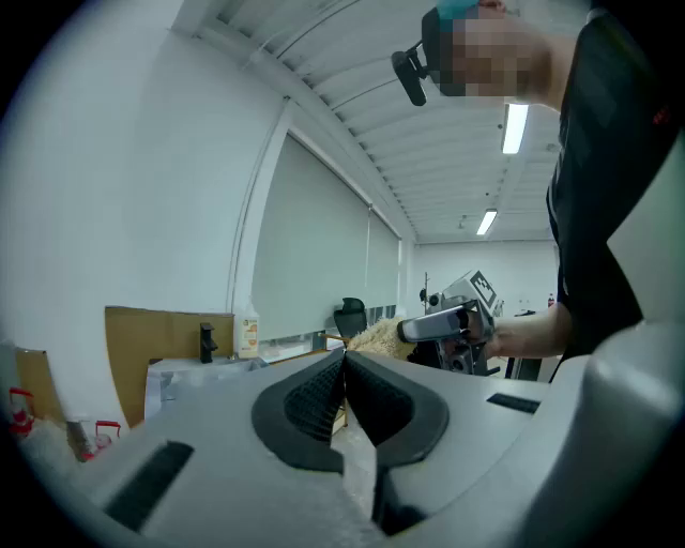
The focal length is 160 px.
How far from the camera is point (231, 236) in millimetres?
750

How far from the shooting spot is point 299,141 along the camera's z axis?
129.9 centimetres

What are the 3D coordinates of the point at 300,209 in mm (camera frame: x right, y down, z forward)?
(-376, -567, 1370)

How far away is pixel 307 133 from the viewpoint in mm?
1284

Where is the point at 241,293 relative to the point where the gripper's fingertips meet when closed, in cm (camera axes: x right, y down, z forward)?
(-53.5, 6.0, 65.1)

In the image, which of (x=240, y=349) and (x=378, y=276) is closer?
(x=240, y=349)

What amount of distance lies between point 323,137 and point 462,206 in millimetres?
2712

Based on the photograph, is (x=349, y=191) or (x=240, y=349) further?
(x=349, y=191)

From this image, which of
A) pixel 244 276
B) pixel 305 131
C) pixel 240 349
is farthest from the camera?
pixel 305 131

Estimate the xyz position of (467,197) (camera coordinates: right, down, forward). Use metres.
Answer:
(2.174, -1.303, 2.243)

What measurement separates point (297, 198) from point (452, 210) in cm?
296.5

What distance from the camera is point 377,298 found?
2660mm

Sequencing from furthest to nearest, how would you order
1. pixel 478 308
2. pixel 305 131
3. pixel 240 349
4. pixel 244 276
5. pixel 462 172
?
pixel 462 172
pixel 305 131
pixel 244 276
pixel 240 349
pixel 478 308

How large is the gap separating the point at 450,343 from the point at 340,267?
1.683 m

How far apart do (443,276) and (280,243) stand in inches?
157.49

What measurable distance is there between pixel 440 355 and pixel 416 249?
460.2cm

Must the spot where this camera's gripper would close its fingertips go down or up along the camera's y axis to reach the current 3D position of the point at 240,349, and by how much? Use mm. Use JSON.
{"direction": "down", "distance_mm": 303}

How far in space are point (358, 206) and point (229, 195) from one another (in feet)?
6.154

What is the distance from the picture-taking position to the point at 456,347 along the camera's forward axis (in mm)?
182

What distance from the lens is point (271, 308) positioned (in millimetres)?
1105

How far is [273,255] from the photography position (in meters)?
1.139

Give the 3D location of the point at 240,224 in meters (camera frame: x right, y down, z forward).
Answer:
(-0.558, -0.264, 0.781)

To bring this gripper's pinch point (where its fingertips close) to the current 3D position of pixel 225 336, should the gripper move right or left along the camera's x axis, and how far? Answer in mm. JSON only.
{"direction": "left", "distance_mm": 579}

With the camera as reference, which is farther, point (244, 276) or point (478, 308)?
point (244, 276)

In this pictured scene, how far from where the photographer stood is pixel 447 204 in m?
2.589

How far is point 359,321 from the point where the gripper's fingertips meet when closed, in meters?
1.633

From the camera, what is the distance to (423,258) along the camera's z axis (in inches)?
162.66
